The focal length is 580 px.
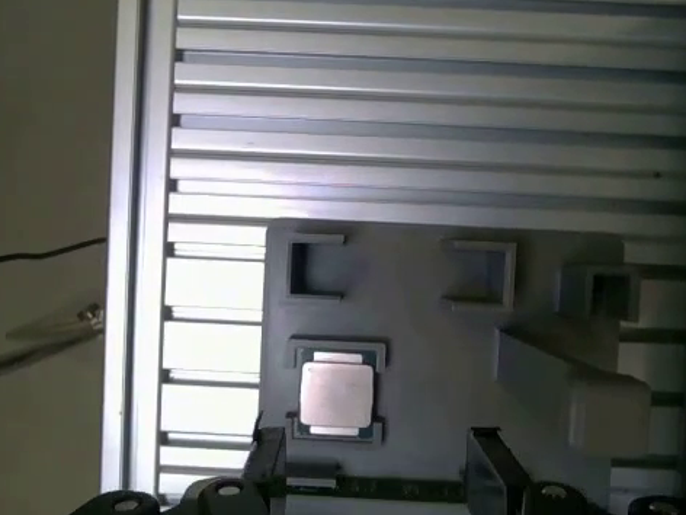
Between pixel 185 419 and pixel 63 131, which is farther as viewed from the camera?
pixel 63 131

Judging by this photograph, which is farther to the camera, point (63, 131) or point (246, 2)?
point (63, 131)

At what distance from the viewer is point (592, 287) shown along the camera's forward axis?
31.1 cm

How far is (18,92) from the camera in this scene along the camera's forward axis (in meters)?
1.172

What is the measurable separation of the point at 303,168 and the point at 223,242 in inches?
2.64

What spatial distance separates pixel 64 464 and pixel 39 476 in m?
0.061

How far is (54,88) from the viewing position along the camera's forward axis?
117.4cm

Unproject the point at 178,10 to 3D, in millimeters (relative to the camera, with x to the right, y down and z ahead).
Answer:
(-101, -151, 353)

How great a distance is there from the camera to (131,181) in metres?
0.352

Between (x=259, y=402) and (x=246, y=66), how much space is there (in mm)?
206

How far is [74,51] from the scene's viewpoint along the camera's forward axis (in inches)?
46.20

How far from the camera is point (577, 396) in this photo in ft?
0.699

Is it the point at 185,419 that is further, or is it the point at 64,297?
the point at 64,297

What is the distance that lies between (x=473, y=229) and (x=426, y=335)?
0.231 feet

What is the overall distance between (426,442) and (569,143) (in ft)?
0.664

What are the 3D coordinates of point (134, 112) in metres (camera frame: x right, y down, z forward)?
(-0.128, -0.089, 0.351)

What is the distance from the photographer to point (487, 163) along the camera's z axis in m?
0.354

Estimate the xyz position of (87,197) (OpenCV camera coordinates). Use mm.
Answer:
(-528, -125, 1178)

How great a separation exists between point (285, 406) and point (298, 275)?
0.267ft

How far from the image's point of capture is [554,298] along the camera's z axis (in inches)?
13.74

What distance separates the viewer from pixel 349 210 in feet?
1.159
